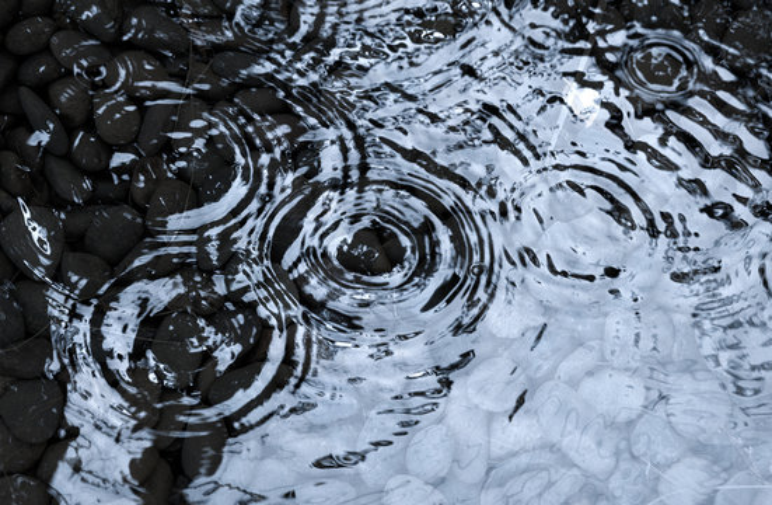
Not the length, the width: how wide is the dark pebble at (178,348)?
1.1 inches
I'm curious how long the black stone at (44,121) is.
1.8 inches
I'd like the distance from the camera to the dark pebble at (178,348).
25.3 inches
